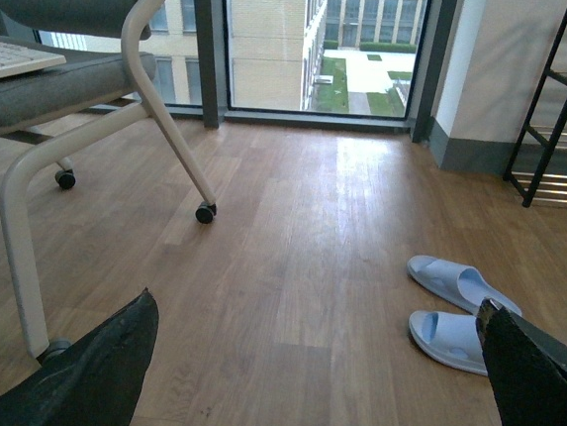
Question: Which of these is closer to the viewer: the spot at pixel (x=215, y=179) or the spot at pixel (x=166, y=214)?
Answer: Of the spot at pixel (x=215, y=179) and the spot at pixel (x=166, y=214), the shallower in depth is the spot at pixel (x=166, y=214).

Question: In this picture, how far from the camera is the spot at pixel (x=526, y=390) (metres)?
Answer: The camera sees the spot at pixel (x=526, y=390) at a depth of 0.08 m.

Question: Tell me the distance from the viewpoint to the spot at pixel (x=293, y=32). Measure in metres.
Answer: The depth of the spot at pixel (x=293, y=32) is 1.66 m.

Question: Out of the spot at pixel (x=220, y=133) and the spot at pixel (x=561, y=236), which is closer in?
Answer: Depth-wise, of the spot at pixel (x=220, y=133) and the spot at pixel (x=561, y=236), the nearer is the spot at pixel (x=561, y=236).

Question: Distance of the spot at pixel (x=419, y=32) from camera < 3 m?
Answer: Yes

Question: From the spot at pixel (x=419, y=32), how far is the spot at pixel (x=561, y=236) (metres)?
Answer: The distance from the spot at pixel (x=419, y=32) to the spot at pixel (x=561, y=236) is 1.04 m.

